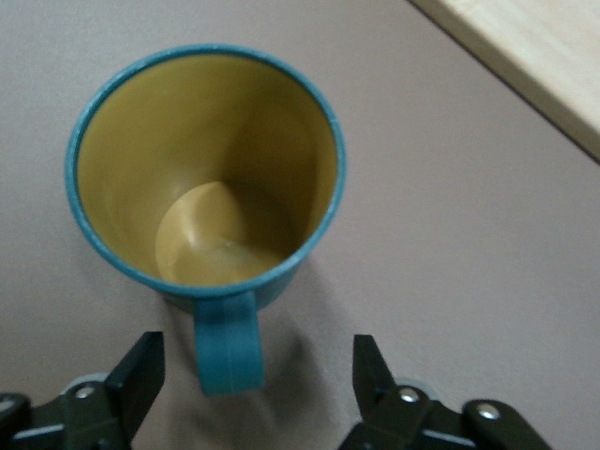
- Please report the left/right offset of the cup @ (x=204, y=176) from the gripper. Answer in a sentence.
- That's 0.030 meters to the left.
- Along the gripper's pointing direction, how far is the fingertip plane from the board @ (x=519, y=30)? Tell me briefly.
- Approx. 0.110 meters.
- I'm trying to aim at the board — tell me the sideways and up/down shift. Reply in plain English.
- 0.169 meters to the right and 0.177 meters up, then it's aligned.
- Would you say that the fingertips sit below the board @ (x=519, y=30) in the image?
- Yes.
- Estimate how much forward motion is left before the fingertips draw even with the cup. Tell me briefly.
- About 0.044 meters along the axis.
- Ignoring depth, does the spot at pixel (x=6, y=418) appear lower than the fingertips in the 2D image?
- Yes.
